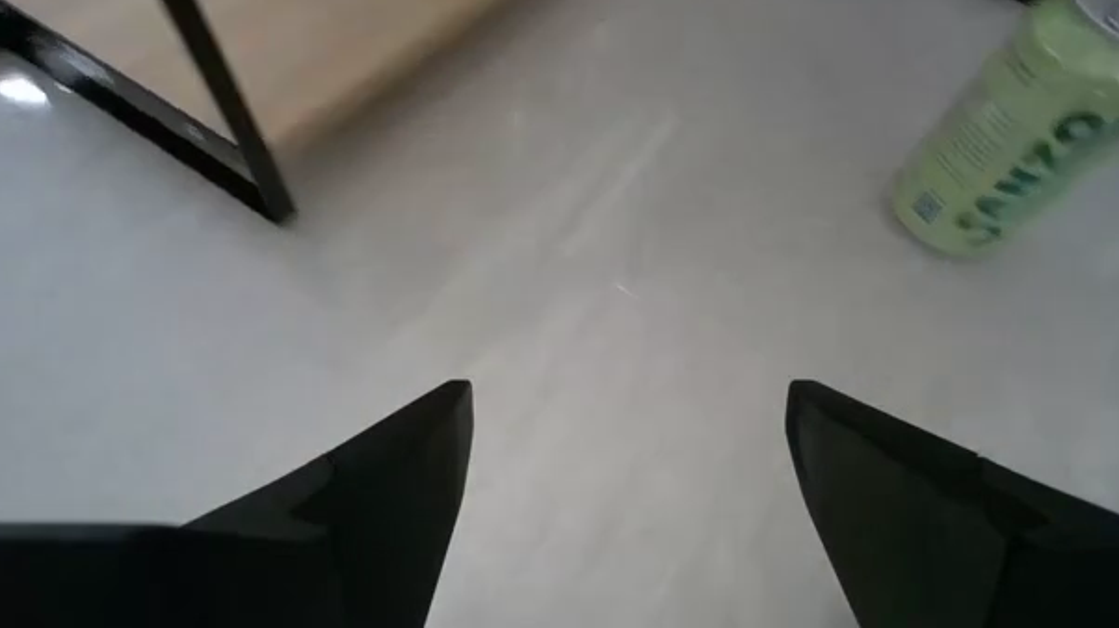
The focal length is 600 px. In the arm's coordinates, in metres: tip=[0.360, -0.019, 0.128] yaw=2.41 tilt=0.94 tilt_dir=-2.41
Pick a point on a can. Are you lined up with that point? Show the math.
Can: pixel (1062, 90)
Spot straight below the gripper: (546, 551)
Error right in the image ~ 0.183 m
Error up in the image ~ 0.148 m
Image right, in the arm's axes = (cos(yaw), sin(yaw)) = (cos(2.41), sin(2.41)) = (-0.744, 0.668)
Image up, in the arm's axes = (-sin(yaw), cos(yaw)) = (-0.668, -0.744)
Move = error right * image right + error up * image up = 0.183 * (-0.744, 0.668) + 0.148 * (-0.668, -0.744) = (-0.235, 0.012) m
New position = tip + move = (0.360, -0.019) + (-0.235, 0.012) = (0.125, -0.007) m
Distance to move = sqrt((-0.235)**2 + 0.012**2) = 0.235 m
Lined up (within 0.02 m)? 0.235 >= 0.02, so no
